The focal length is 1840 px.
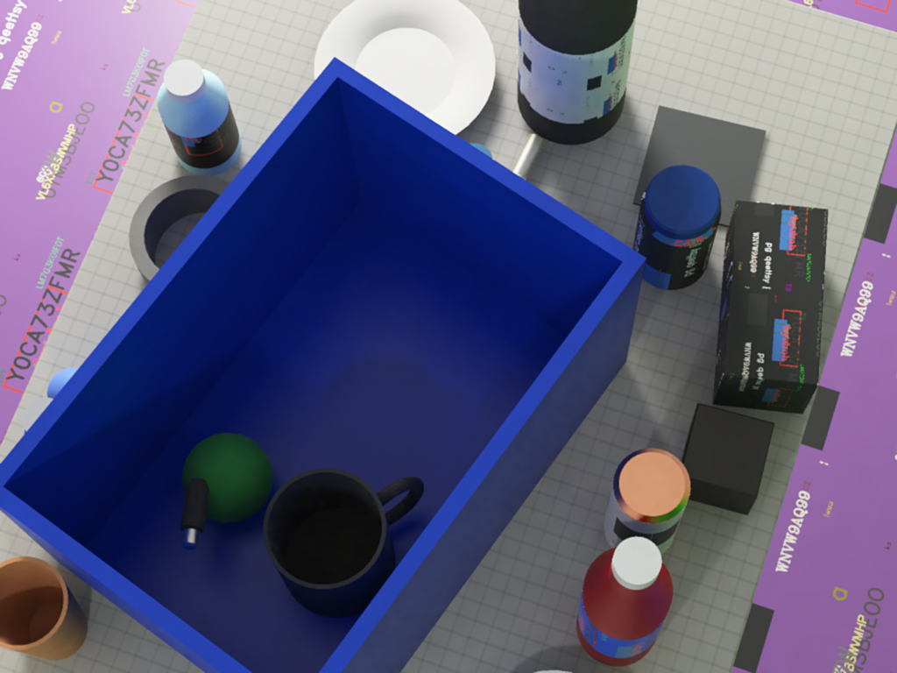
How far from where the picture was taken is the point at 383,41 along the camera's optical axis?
151.8cm

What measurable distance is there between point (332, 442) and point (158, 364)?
0.173 meters

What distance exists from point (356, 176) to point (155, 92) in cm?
85.5

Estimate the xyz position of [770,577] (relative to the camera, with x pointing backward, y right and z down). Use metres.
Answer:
(-2.002, 0.351, 0.263)

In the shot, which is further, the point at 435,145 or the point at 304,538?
the point at 304,538

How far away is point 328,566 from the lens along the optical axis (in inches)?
54.05

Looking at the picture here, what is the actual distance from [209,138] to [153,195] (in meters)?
0.063

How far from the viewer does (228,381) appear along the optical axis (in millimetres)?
1427

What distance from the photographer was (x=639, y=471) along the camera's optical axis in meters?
1.259

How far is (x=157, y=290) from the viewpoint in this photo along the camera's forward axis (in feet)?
4.005

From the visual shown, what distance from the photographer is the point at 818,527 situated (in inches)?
79.47

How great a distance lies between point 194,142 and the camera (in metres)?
1.426

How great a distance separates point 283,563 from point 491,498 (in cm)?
20.0

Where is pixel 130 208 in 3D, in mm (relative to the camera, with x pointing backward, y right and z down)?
(-1480, -256, -103)

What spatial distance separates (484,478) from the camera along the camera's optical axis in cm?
117.3

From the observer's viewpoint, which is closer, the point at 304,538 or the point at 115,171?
the point at 304,538

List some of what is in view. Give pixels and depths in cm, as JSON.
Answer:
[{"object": "plate", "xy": [416, 54], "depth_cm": 151.3}, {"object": "bottle", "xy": [199, 119], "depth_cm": 140.2}]

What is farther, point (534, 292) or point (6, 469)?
point (534, 292)
